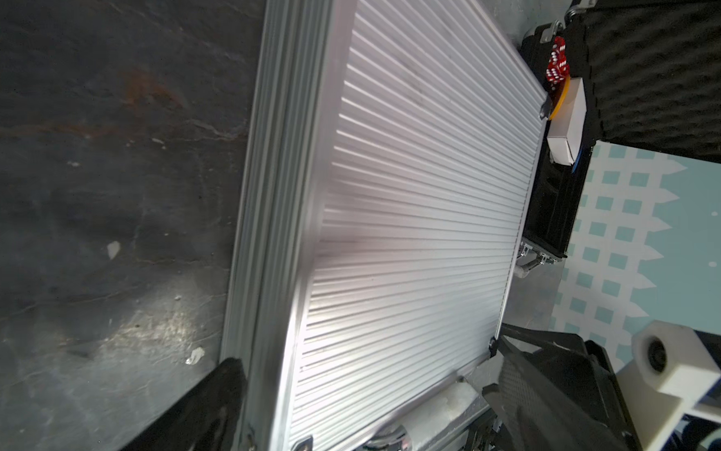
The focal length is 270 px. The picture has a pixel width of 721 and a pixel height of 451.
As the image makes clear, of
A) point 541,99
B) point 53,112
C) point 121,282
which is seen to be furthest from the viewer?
point 541,99

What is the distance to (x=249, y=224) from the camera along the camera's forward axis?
0.125 m

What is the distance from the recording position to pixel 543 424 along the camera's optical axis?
7.2 cm

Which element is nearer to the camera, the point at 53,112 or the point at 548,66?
the point at 53,112

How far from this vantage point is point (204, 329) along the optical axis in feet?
0.446

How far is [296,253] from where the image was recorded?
101mm

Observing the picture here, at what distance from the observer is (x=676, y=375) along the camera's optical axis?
158mm

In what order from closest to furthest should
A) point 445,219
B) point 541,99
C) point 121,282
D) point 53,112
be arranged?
1. point 53,112
2. point 121,282
3. point 445,219
4. point 541,99

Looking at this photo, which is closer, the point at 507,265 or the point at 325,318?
the point at 325,318

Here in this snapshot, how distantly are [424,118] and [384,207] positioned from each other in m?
0.045

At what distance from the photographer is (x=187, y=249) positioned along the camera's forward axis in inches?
4.90

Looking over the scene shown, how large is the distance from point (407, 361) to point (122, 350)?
134mm

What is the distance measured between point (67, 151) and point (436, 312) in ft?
0.584

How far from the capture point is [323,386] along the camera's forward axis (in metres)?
0.126

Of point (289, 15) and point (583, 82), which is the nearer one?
point (289, 15)

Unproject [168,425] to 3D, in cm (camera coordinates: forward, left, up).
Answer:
(6.8, 4.5, -4.4)

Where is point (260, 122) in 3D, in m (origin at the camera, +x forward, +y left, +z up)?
(0.124, 0.044, 0.043)

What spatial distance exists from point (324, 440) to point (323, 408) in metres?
0.018

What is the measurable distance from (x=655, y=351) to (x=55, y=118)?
1.070 feet

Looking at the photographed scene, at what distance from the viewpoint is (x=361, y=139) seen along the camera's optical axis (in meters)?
0.113

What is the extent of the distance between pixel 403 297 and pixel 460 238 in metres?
0.053

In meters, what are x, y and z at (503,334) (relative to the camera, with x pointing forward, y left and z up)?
(0.245, -0.130, -0.092)

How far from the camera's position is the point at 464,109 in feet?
0.487
